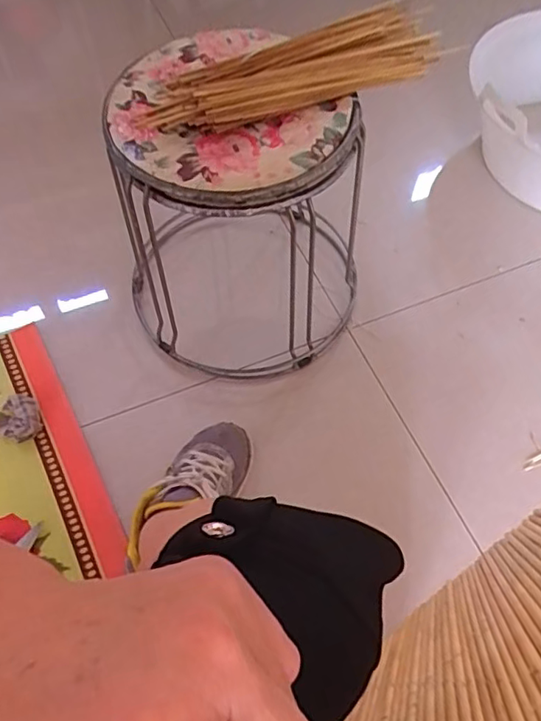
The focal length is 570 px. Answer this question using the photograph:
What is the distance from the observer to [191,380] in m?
0.884

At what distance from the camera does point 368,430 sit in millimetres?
838

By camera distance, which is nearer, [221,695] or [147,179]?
[221,695]

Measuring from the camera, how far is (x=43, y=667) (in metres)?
0.140

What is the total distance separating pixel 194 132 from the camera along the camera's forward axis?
650 millimetres

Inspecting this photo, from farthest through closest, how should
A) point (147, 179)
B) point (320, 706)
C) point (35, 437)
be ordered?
point (35, 437) > point (147, 179) > point (320, 706)

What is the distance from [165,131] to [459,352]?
0.544 metres

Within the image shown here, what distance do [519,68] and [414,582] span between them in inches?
39.93

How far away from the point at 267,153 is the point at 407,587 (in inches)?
21.98

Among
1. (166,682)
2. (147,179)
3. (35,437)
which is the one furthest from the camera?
(35,437)

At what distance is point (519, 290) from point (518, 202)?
226 mm

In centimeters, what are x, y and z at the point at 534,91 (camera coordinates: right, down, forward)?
(56.5, -57.4, 121.5)

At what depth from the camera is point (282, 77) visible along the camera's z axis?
63.3 centimetres

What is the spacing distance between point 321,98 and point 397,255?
0.509m

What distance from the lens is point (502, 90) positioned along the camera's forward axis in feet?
3.896

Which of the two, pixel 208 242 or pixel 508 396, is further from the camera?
pixel 208 242

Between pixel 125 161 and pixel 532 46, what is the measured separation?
905 millimetres

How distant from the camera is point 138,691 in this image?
0.410ft

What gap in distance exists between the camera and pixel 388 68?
0.662 m

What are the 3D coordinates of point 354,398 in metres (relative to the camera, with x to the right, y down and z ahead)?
(0.128, 0.058, 0.865)

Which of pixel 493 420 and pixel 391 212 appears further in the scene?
pixel 391 212

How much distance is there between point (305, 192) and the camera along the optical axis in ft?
2.085

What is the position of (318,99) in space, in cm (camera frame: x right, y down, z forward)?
(5.5, -30.0, 65.3)
